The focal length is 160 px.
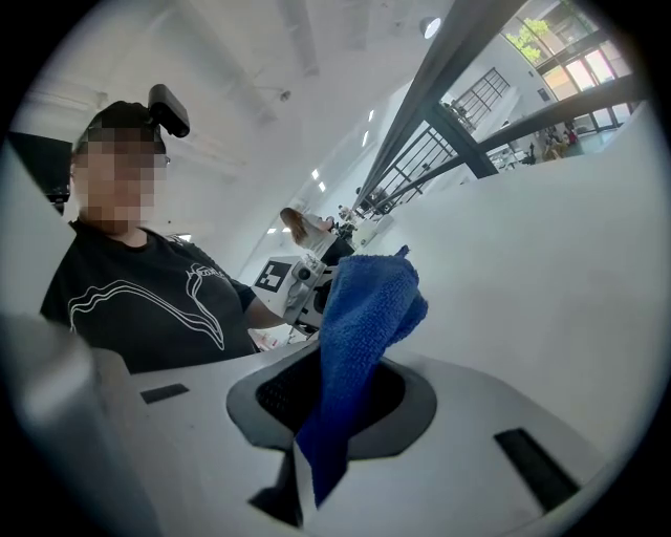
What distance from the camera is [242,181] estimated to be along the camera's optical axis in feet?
10.14

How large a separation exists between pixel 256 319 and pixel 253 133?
392.3cm

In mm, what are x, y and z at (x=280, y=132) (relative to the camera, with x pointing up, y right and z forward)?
(2998, -1236, 2838)

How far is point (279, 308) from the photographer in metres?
0.22

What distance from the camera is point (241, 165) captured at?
9.511 feet

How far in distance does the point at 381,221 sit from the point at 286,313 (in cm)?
61.2

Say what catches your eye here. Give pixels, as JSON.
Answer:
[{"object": "cloth", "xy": [361, 335]}]

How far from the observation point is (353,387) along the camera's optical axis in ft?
0.25

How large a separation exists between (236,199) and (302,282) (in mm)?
4137

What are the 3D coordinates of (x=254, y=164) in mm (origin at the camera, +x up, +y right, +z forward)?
(2304, -1832, 2993)

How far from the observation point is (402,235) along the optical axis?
45.9cm

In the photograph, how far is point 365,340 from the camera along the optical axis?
0.08 meters

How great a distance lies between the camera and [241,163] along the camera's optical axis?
2.86m

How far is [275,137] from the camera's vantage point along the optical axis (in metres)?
2.86
